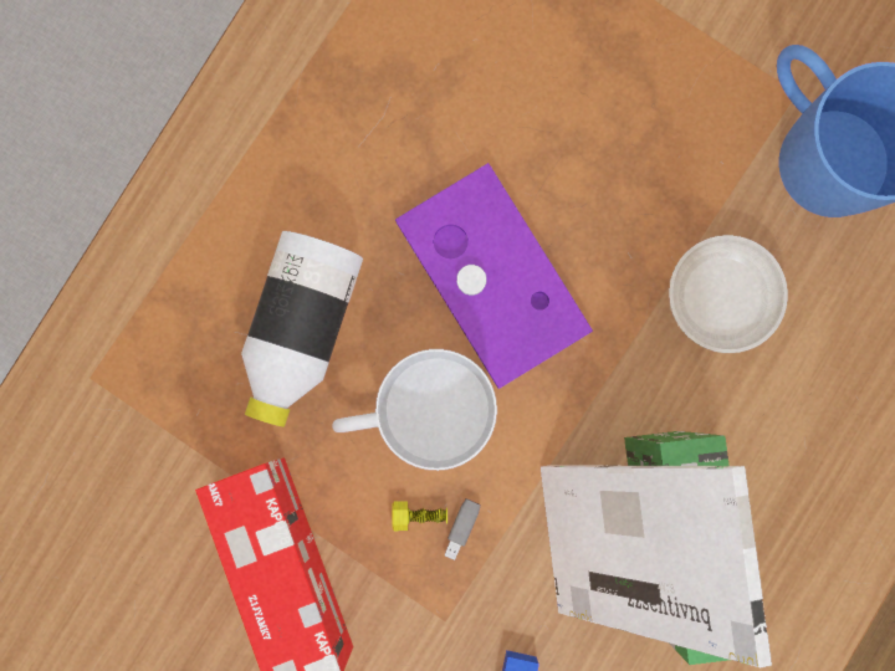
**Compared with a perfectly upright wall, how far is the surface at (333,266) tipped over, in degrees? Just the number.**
58

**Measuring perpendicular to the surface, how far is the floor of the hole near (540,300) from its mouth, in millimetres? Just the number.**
12

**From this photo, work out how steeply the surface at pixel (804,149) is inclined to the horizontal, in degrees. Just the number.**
88

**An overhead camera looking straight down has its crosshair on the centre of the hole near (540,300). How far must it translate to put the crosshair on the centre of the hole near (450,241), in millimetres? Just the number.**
80

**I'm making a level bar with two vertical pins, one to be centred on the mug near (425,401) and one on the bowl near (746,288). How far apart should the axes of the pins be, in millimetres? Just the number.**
230

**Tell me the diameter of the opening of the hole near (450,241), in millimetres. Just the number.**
26

